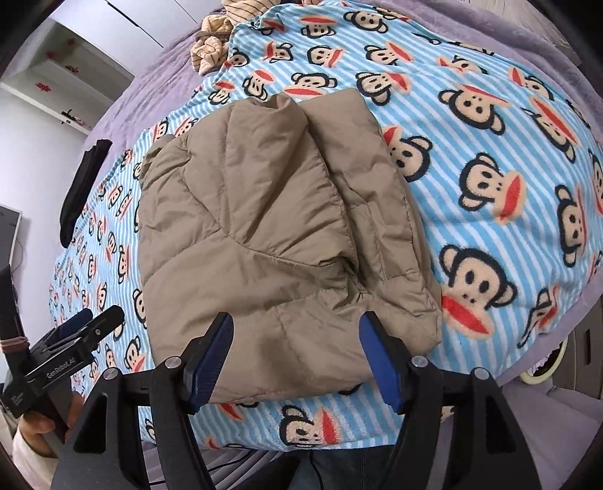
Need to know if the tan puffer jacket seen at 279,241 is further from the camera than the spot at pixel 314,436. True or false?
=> false
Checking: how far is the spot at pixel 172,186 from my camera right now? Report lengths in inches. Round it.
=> About 8 in from the camera.
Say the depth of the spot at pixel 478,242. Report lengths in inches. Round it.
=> The camera is 6 in from the spot at pixel 478,242.
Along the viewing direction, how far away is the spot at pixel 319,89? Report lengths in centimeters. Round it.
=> Somewhere near 27 cm.
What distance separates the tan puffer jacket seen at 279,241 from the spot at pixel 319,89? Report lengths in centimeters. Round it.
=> Straight line: 26 cm.
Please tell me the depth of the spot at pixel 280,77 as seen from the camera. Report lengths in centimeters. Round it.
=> 31 cm or so.
